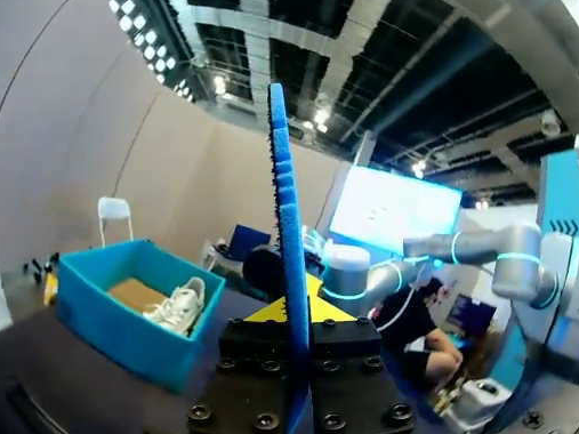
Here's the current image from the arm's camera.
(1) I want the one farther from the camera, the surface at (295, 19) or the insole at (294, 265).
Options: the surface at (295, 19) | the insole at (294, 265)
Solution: the surface at (295, 19)
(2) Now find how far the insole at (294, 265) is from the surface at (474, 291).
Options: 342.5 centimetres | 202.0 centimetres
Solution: 342.5 centimetres
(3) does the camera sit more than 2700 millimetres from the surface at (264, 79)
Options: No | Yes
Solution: Yes
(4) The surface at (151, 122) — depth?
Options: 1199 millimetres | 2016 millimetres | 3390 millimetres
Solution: 2016 millimetres
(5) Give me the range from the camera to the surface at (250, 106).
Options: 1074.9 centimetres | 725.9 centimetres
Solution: 725.9 centimetres
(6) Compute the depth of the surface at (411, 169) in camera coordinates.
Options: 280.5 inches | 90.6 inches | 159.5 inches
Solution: 280.5 inches
